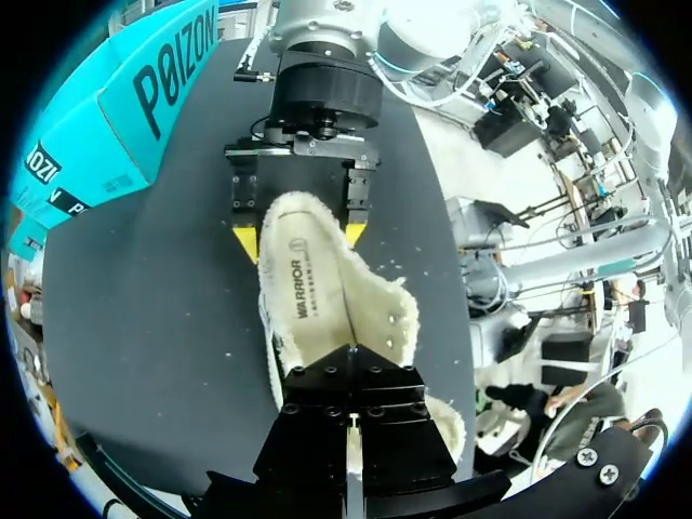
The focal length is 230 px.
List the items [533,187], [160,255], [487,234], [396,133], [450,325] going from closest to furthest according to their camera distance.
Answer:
[160,255]
[450,325]
[396,133]
[487,234]
[533,187]

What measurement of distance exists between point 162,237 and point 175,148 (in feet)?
0.396

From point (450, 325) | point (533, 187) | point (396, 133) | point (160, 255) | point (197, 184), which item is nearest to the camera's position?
point (160, 255)

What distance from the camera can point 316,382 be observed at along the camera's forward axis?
0.078 m

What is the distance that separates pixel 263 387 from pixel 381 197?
25.2cm

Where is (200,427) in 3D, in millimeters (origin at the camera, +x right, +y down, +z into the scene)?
(-156, 166, 150)

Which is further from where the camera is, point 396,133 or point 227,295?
point 396,133

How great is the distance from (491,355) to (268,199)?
3.500ft

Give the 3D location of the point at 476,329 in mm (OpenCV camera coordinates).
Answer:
(524, 268, 844)

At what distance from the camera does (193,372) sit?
164 mm

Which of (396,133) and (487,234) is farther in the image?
(487,234)

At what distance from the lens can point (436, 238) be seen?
0.293 metres

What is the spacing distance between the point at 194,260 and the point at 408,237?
24.4 cm

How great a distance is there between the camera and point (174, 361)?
15.9 centimetres

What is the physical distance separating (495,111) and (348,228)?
2121 mm

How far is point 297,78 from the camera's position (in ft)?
0.303

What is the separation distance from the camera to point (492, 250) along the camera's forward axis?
0.947 meters

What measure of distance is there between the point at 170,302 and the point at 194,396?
3.81 inches

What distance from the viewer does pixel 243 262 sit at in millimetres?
206

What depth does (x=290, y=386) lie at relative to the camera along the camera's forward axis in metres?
0.074

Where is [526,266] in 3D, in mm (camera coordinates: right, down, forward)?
(743, 3, 776)

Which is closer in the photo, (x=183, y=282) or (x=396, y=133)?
(x=183, y=282)

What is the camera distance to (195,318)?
178 mm
